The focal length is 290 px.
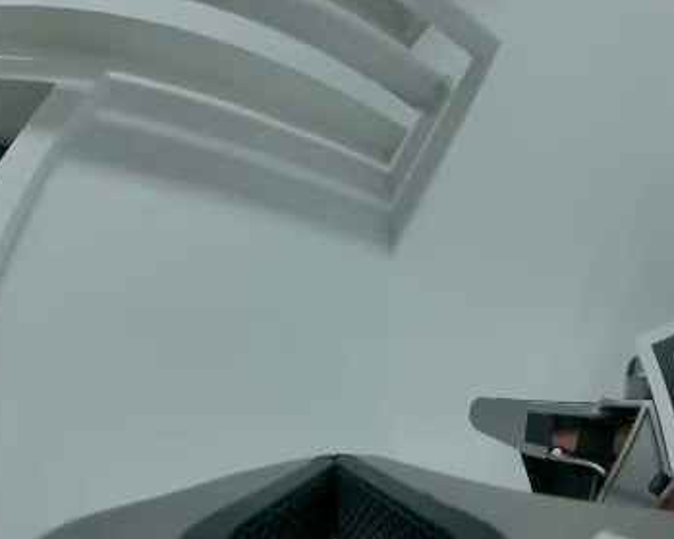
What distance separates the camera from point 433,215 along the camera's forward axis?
0.784 meters

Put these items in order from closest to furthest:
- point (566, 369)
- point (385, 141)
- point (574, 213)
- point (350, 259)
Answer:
point (566, 369) < point (574, 213) < point (350, 259) < point (385, 141)

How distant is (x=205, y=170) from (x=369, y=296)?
54.8 centimetres

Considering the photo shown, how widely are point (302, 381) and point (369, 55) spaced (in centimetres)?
88.4

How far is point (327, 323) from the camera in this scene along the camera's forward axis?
0.708m

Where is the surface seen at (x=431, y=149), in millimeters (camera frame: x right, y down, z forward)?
(290, -379, 874)

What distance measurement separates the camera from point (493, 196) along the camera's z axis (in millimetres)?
622

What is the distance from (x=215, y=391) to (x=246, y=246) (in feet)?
1.118

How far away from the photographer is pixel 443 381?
58.3cm

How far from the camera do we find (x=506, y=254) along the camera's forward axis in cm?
55.0

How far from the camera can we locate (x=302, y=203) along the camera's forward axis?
2.678ft

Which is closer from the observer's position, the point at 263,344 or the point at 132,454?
the point at 132,454

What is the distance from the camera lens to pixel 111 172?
59.5 centimetres

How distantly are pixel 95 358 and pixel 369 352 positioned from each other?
62.5 centimetres

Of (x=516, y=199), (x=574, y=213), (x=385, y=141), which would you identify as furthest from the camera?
(x=385, y=141)

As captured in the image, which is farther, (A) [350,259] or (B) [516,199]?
(A) [350,259]

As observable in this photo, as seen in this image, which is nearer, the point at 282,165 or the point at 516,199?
the point at 516,199

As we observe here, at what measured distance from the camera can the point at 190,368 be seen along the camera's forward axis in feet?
1.727

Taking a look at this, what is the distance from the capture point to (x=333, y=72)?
844 mm

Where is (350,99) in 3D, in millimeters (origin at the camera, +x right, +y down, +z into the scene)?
(42, -550, 897)

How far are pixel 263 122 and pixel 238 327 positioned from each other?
2.095 feet

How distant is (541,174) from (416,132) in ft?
1.783

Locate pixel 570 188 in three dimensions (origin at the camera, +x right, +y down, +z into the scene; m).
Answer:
(0.433, -0.168, 0.462)
